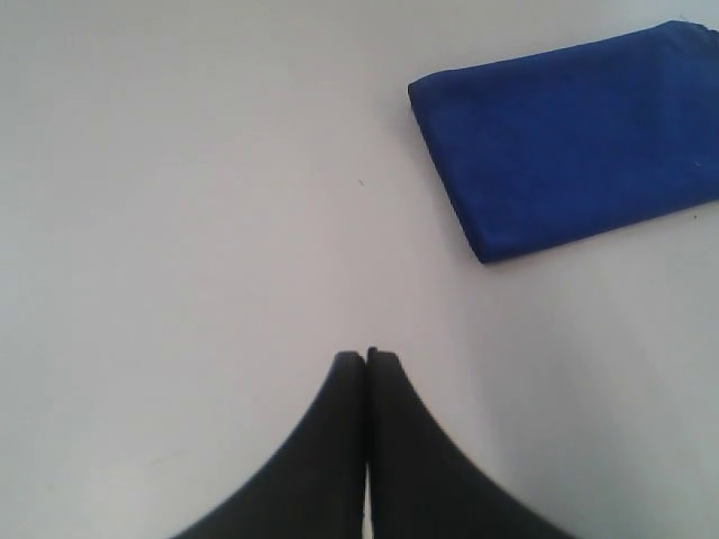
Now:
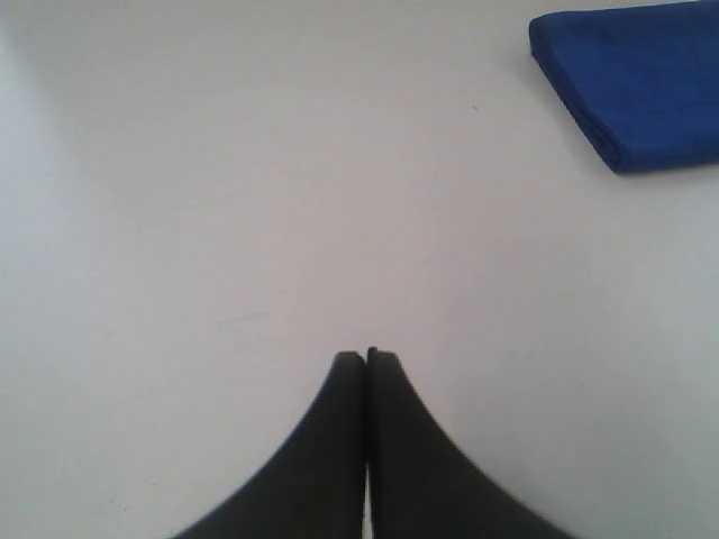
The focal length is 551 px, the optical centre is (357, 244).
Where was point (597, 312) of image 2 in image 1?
[461, 414]
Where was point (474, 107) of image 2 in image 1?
[363, 181]
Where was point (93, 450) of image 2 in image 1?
out of view
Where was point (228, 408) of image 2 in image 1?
out of view
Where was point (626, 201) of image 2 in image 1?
[487, 293]
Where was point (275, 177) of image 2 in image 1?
[186, 284]
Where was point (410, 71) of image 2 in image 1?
[301, 131]
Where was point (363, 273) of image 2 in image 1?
[277, 392]
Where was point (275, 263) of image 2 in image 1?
[199, 389]
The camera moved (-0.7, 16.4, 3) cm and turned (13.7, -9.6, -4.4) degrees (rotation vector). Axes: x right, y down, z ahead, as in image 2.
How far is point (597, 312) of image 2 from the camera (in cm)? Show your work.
In image 1: (461, 414)
Lens distortion: small
Without the rotation = (461, 414) rotated by (-13.7, 9.6, 4.4) degrees = (558, 600)
Shift in y = 600 - 312 = 288 px
Pixels from centre = 600 - 244 = 356 px
Depth = (focal length * move down - pixels from centre * move ahead) / shift = (551 * 16.4 - 356 * 3) / 288 = (9036.4 - 1068) / 288 = 7968.4 / 288 = 27.7 cm
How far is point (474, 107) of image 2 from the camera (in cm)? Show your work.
In image 1: (363, 181)
Lens distortion: small
Without the rotation = (363, 181) rotated by (-13.7, 9.6, 4.4) degrees = (457, 318)
Shift in y = 318 - 107 = 211 px
Pixels from centre = 318 - 244 = 74 px
Depth = (focal length * move down - pixels from centre * move ahead) / shift = (551 * 16.4 - 74 * 3) / 211 = (9036.4 - 222) / 211 = 8814.4 / 211 = 41.8 cm
